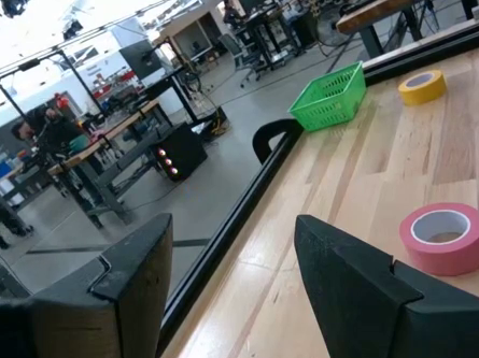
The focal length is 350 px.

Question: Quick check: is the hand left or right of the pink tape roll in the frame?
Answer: left

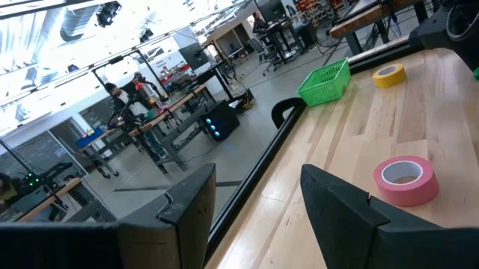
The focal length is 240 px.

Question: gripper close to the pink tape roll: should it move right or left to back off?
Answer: left

